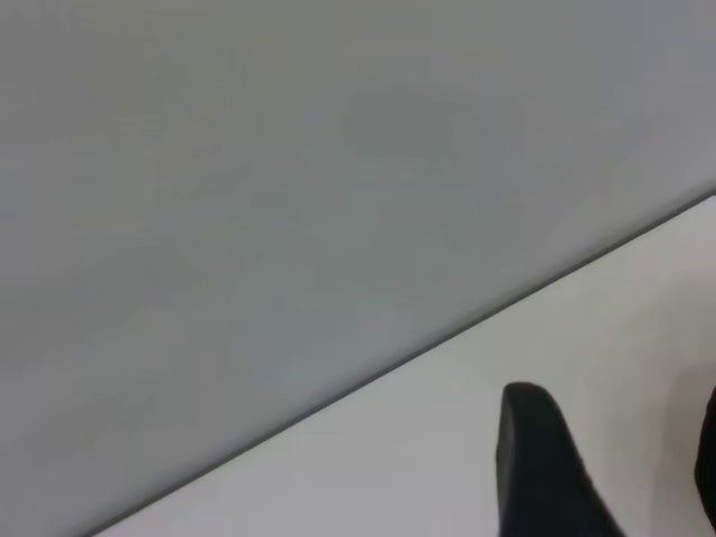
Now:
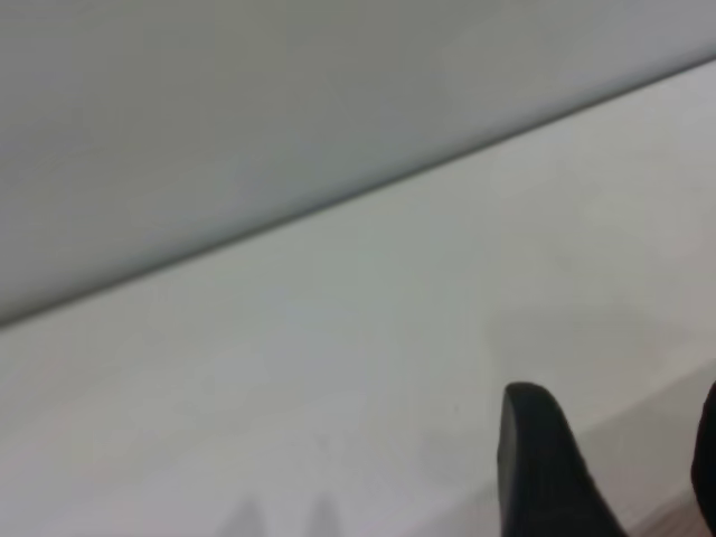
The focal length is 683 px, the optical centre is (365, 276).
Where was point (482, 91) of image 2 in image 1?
[510, 255]
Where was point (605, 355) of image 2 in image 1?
[653, 470]
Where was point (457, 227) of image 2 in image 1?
[506, 368]
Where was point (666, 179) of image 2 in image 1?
[693, 301]
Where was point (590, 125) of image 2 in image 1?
[616, 262]
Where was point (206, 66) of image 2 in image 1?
[288, 290]
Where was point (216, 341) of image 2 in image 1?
[315, 491]
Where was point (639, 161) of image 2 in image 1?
[666, 288]
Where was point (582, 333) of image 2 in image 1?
[629, 453]
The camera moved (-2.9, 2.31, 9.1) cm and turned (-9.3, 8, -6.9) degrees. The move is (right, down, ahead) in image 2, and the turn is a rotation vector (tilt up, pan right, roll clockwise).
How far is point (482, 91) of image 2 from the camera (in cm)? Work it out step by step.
Match in image 1: (510, 255)
Lens distortion: small
With the camera's turn undone = (510, 255) rotated by (9.3, -8, 6.9) degrees = (422, 156)
Disparity in y = 156 − 91 = 65 px
Pixels from centre = 156 − 276 = -120 px
Depth = (focal length × move down − pixels from centre × move ahead) / disparity = (683 × 2.31 − (-120) × 9.1) / 65 = (1577.73 − (-1092)) / 65 = 2669.73 / 65 = 41.1 cm
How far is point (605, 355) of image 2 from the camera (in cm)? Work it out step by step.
Match in image 1: (653, 470)
Lens distortion: small
With the camera's turn undone = (653, 470) rotated by (9.3, -8, 6.9) degrees = (522, 374)
Disparity in x = 522 − 605 = -83 px
Pixels from centre = 522 − 365 = 157 px
Depth = (focal length × move right − pixels from centre × move ahead) / disparity = (683 × (-2.9) − 157 × 9.1) / (-83) = (-1980.7 − 1428.7) / (-83) = -3409.4 / (-83) = 41.1 cm
